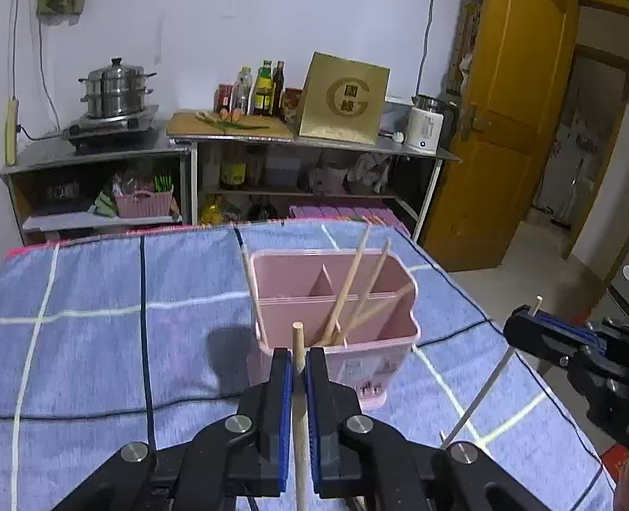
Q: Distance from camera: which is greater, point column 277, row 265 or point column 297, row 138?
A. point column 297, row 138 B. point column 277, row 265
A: A
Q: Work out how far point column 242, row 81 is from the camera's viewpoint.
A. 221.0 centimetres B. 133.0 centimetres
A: B
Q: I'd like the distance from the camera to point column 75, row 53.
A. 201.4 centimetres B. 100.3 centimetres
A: B
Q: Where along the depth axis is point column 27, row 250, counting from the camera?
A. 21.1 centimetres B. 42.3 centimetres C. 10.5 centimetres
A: B
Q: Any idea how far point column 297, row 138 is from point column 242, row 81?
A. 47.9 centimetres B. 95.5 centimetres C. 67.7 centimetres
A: A
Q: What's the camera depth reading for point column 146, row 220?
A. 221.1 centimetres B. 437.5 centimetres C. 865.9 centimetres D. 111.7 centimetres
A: D
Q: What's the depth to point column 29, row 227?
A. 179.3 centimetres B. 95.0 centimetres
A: B
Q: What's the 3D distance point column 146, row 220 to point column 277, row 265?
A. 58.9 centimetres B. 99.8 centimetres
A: B
